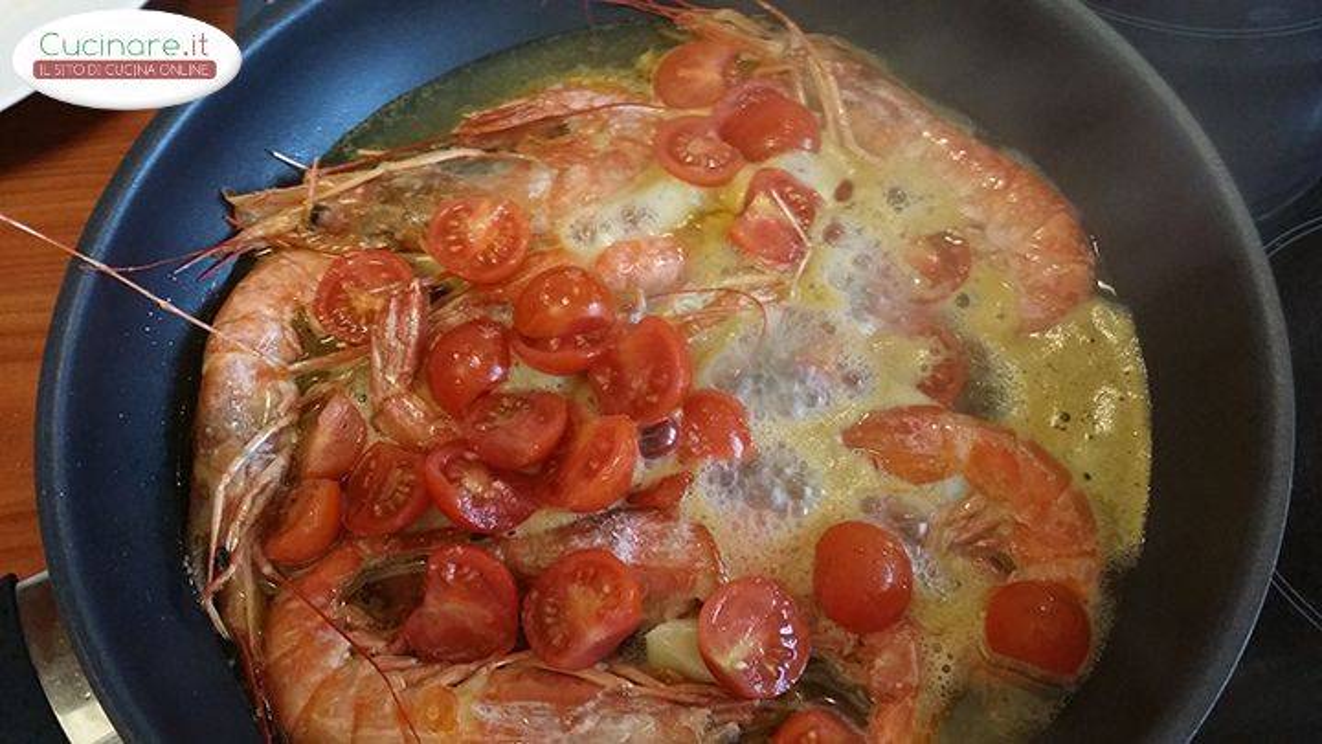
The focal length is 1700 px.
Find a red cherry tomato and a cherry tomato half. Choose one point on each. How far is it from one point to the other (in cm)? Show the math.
Red cherry tomato: at (582, 608), depth ≈ 38.3 cm
Cherry tomato half: at (753, 638), depth ≈ 38.0 cm
Offset across the image ≈ 3.9 cm
Depth offset = 38.3 - 38.0 = 0.3 cm
Total distance = sqrt(offset across the image^2 + depth offset^2) = sqrt(3.9^2 + 0.3^2) = 3.9 cm
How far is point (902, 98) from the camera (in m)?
0.45
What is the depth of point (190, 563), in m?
0.41
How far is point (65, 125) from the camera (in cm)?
46.8
